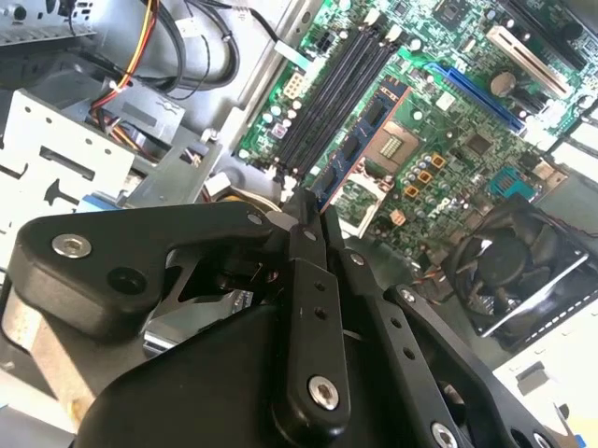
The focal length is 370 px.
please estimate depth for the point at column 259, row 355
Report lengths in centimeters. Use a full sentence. The distance from the camera to the point at column 259, row 355 is 7.3 cm.
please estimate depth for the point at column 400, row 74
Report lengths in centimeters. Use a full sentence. The distance from the camera to the point at column 400, row 74 is 30.9 cm.
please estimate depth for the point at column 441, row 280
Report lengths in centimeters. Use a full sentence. The distance from the camera to the point at column 441, row 280 is 36.1 cm.
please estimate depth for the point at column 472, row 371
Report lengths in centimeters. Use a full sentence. The distance from the camera to the point at column 472, row 371 is 9.1 cm.
